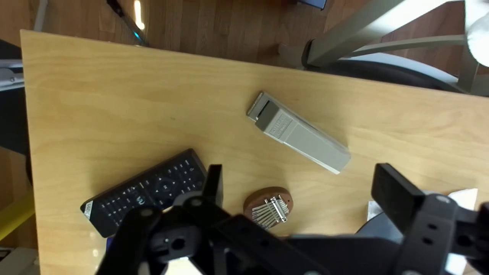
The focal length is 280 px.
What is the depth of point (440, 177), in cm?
40.0
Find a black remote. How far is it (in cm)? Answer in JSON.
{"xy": [148, 193], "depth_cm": 35.1}
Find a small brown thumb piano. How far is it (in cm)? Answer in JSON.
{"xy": [269, 208], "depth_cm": 37.4}
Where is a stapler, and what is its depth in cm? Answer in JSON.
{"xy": [307, 135], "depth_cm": 31.5}
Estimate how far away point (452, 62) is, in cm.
113.3
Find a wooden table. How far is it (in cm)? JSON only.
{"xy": [114, 95], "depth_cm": 34.0}
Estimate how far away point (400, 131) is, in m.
0.375
